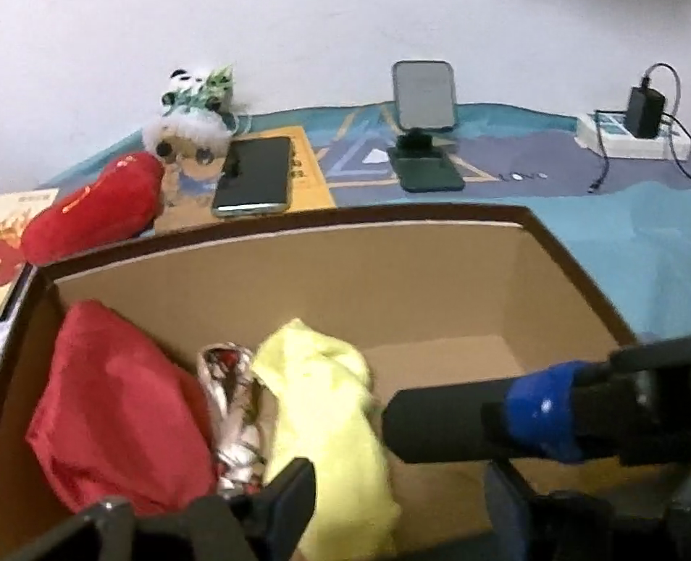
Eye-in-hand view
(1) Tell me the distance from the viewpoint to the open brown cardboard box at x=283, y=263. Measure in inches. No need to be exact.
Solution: 13
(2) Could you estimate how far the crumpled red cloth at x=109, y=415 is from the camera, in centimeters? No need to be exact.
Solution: 24
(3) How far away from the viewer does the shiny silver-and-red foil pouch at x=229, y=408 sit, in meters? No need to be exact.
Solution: 0.32
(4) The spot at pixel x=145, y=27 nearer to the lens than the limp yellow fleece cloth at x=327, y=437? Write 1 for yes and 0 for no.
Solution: 0
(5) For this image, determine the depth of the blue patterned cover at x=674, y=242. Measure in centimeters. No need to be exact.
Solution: 49
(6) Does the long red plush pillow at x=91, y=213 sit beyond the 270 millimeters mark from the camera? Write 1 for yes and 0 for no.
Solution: 1
